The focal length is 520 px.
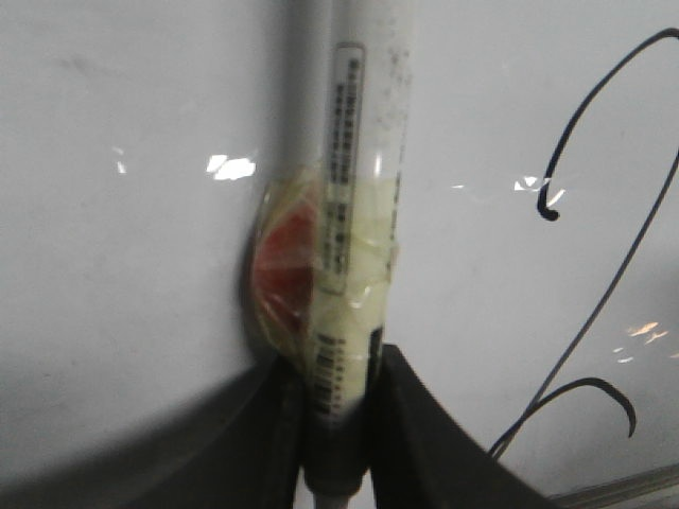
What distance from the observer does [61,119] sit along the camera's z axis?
8.4 cm

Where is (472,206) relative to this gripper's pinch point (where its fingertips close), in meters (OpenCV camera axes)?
(0.031, -0.039, 0.005)

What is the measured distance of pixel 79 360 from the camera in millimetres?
95

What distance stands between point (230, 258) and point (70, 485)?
5.2 cm

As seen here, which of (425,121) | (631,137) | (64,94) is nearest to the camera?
(64,94)

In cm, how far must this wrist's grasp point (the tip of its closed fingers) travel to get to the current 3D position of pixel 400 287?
2.5

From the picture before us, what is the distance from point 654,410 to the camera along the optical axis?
0.562ft

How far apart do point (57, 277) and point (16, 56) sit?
36mm

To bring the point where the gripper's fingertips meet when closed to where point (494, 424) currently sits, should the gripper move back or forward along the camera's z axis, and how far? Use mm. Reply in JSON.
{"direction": "forward", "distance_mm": 26}

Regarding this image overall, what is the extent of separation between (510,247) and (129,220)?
8.7 cm

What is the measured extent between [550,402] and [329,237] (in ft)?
0.324

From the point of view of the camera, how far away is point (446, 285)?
124 millimetres

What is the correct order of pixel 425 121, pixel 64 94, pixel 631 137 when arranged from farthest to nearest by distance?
pixel 631 137, pixel 425 121, pixel 64 94

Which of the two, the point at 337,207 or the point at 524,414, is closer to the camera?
the point at 337,207

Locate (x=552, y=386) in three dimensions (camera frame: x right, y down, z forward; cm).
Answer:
(6.0, 4.3, 14.8)

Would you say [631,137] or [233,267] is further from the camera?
[631,137]

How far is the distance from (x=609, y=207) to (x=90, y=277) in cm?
12.5

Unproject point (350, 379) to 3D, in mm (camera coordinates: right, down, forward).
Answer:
(2, 25, 92)

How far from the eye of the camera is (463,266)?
0.125 meters

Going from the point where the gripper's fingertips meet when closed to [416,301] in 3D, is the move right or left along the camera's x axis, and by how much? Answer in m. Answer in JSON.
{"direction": "right", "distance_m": 0.018}

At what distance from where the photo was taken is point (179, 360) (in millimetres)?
102

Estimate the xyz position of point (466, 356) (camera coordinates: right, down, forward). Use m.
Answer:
(0.032, 0.031, 0.132)

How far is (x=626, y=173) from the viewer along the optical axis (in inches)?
5.49

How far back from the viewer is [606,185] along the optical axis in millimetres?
137

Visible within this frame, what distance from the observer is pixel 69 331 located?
0.304ft

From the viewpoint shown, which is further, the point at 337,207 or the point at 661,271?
the point at 661,271
